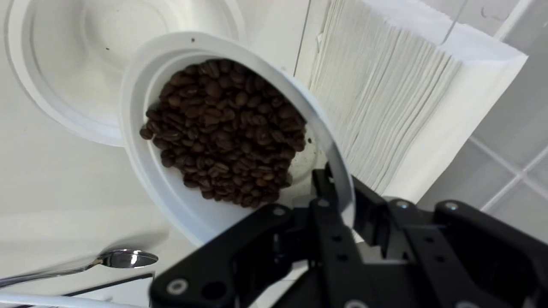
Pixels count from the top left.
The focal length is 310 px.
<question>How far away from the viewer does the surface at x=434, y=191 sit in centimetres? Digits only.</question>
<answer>42.1</answer>
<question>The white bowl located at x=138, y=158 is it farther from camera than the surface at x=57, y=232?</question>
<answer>Nope.</answer>
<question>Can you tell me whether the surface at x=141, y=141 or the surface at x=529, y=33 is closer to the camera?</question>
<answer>surface at x=141, y=141</answer>
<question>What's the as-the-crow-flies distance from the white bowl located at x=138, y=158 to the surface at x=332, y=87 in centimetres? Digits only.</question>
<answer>22.6</answer>
